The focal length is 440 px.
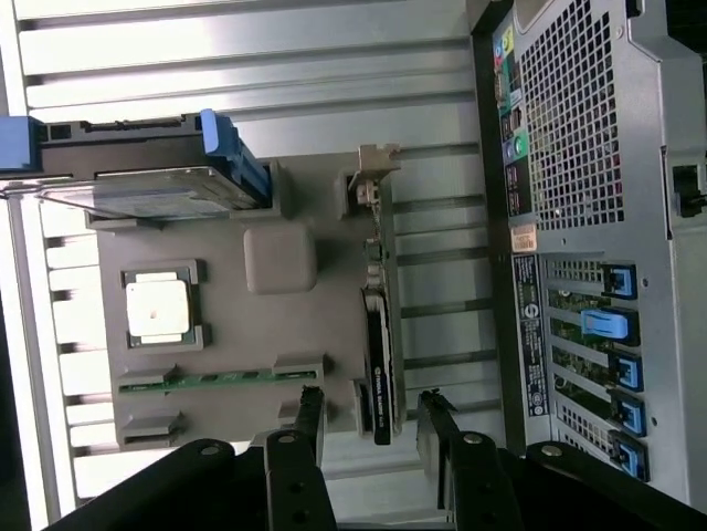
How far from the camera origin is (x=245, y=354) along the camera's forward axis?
323 millimetres

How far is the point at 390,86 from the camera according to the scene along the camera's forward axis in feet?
1.07

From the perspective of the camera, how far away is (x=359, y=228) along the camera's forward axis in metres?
0.33

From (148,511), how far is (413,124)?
307 mm

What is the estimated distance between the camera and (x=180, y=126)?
17.2 centimetres

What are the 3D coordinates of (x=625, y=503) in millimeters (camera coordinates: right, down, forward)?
(50, 42, 78)

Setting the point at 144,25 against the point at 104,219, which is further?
the point at 144,25

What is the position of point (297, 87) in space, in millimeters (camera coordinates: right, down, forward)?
(-41, -137, 326)

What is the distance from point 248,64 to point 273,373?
0.23 meters

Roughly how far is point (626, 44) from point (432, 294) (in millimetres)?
199

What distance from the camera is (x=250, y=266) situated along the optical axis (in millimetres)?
184

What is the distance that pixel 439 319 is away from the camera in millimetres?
335

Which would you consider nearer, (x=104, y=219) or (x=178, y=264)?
(x=104, y=219)

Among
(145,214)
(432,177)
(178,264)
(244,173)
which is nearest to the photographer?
(244,173)

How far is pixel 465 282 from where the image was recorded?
0.33 meters

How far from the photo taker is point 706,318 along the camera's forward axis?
0.17 metres

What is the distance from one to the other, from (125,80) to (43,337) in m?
0.20

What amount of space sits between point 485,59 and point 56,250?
1.134 feet

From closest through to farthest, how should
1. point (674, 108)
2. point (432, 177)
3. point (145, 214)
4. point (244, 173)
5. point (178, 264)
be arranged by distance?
point (674, 108) → point (244, 173) → point (145, 214) → point (178, 264) → point (432, 177)

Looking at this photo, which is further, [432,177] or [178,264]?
[432,177]

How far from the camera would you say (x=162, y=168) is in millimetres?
171

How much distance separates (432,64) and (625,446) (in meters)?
0.28

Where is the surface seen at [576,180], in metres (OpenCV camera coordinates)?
(0.117, -0.047, 0.226)
